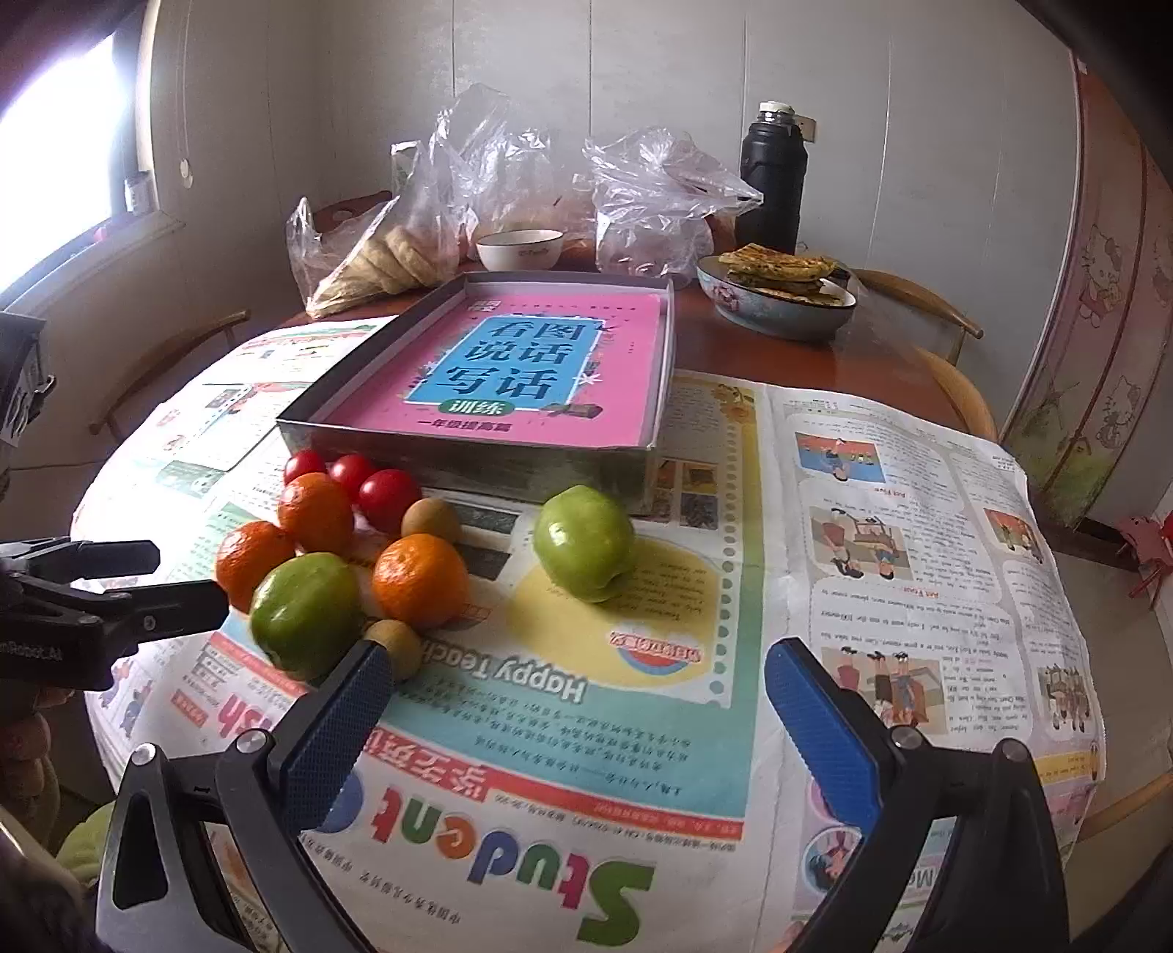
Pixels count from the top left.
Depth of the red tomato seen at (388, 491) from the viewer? Approximately 19.8 centimeters.
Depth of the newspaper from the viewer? Approximately 13.2 centimeters.
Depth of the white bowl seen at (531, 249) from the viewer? Approximately 47.6 centimeters.
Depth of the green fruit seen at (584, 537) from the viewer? Approximately 16.5 centimeters.
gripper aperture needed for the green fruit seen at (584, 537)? Close to 4.2 centimeters.
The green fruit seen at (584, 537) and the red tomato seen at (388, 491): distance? roughly 9.9 centimeters
